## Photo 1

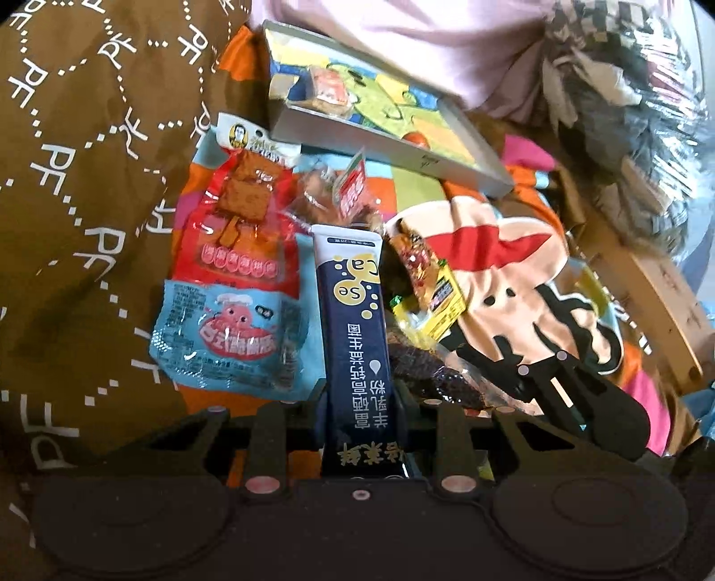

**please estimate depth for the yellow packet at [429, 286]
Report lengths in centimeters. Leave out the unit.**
29.1

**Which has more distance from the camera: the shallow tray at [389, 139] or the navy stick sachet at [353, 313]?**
shallow tray

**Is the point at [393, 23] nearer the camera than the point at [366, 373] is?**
Nope

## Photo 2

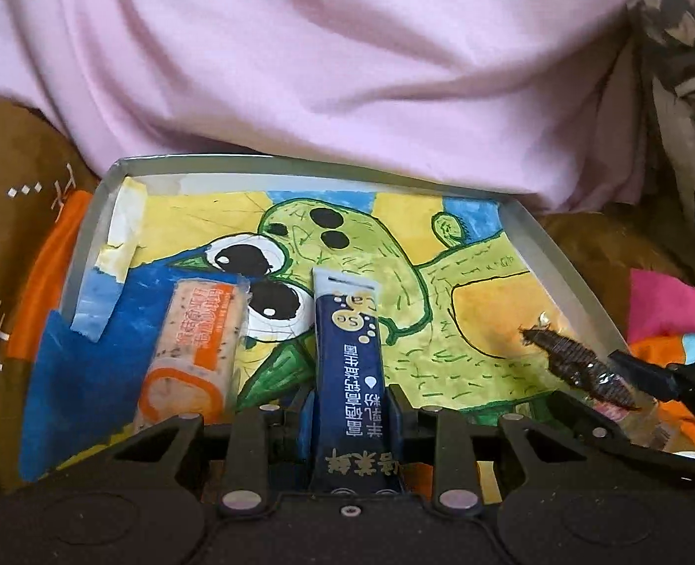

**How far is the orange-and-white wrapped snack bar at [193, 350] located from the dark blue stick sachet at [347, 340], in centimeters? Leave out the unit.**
6.3

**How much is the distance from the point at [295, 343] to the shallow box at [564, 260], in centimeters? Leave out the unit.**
24.1

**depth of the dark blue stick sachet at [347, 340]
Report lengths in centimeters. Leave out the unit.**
14.8

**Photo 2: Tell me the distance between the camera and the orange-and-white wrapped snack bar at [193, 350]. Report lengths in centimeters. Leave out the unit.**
13.9

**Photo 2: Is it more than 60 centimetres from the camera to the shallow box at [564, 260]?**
Nope

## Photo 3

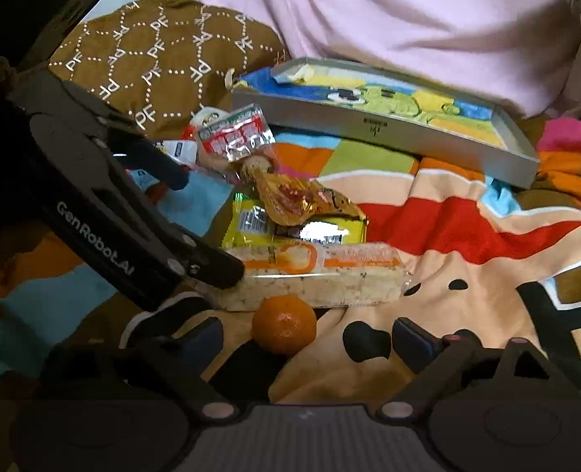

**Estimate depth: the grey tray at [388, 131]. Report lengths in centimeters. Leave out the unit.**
28.0

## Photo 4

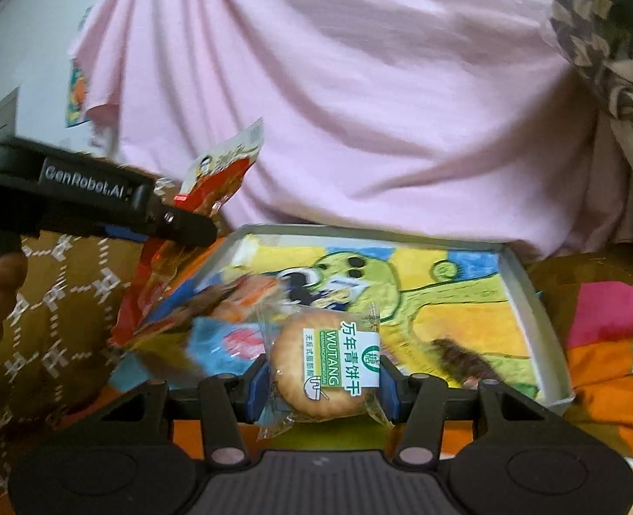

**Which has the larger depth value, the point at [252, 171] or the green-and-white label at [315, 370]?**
point at [252, 171]

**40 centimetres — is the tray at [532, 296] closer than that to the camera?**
Yep

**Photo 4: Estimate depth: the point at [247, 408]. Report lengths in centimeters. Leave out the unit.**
8.7

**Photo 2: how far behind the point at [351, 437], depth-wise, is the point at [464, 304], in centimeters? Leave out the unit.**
13.3

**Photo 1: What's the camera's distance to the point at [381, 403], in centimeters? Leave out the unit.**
13.6

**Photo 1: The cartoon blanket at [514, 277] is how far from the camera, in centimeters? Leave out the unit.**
38.6

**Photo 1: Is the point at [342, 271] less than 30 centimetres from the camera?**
Yep

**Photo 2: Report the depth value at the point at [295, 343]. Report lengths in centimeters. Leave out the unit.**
19.6

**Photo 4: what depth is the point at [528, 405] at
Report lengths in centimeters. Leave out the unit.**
6.5

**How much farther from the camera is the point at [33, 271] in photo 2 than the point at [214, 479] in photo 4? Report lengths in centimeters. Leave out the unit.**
11.0

